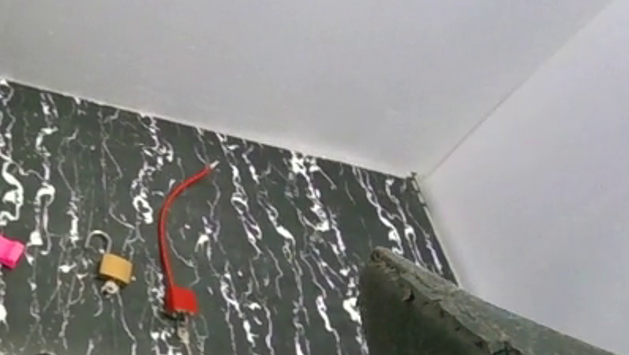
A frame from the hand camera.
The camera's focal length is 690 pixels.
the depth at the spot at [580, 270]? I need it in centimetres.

About 103.8 cm from the camera.

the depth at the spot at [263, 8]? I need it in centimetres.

About 91.7 cm from the camera.

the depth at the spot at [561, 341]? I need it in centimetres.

About 10.4 cm from the camera.

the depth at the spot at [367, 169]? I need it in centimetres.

About 121.7 cm from the camera.

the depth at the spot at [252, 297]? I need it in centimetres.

About 86.8 cm from the camera.

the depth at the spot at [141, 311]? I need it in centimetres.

About 75.2 cm from the camera.

